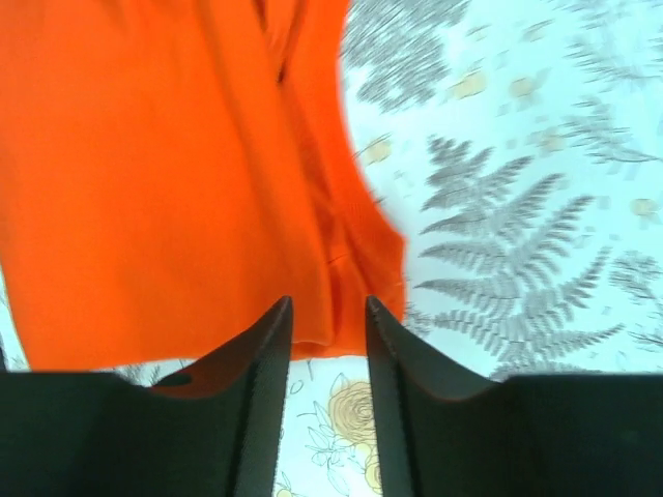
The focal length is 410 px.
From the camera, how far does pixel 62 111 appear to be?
21.1 cm

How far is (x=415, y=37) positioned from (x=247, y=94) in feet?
0.310

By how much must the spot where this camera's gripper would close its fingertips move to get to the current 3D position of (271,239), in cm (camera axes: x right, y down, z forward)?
(-3.0, -2.6, 6.4)

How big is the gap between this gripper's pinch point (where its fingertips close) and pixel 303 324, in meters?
0.068

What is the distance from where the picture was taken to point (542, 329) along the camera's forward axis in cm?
22.2

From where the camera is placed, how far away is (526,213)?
21.7 cm

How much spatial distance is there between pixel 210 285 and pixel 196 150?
0.073 m

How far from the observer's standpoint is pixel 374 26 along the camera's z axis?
0.217m

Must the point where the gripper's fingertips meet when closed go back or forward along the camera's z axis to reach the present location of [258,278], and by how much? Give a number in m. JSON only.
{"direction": "forward", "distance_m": 0.071}

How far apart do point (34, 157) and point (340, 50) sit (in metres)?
0.174

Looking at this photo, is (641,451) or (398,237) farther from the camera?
(398,237)

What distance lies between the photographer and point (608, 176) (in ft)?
0.686

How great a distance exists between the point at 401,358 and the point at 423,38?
189mm

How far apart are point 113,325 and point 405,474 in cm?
20.9

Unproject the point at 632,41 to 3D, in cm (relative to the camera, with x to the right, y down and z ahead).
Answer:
(15.0, -10.5, 20.1)

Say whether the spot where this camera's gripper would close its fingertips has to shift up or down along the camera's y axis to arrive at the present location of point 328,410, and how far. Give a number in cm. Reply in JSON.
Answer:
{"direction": "down", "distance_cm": 7.6}

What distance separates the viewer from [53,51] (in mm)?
208

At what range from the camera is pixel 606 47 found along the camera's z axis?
0.665 feet

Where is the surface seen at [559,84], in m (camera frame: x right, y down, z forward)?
(0.118, -0.087, 0.207)

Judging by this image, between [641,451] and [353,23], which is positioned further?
[353,23]

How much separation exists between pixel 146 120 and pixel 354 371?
181 millimetres

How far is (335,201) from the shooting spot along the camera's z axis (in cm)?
22.1

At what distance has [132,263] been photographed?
0.221m

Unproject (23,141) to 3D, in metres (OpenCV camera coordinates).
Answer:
(-0.164, -0.059, 0.214)
